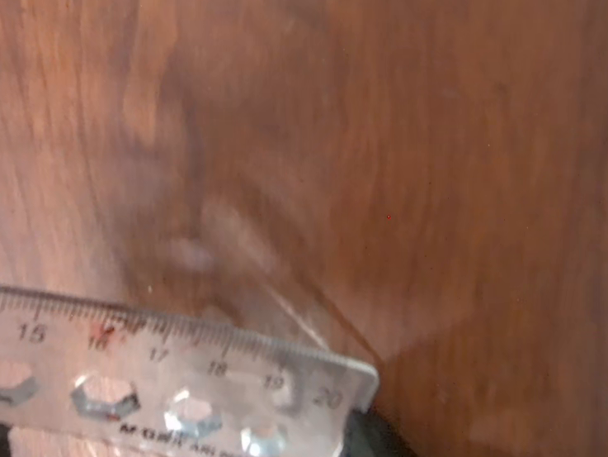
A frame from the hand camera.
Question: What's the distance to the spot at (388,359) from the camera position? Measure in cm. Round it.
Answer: ~10 centimeters

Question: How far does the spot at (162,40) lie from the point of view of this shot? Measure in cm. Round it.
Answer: ~9 centimeters

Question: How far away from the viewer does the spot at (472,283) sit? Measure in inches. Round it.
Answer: ~4 inches

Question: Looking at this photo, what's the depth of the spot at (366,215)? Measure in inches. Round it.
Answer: ~4 inches

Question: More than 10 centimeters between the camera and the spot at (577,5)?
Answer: No

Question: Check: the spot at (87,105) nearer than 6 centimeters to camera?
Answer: No

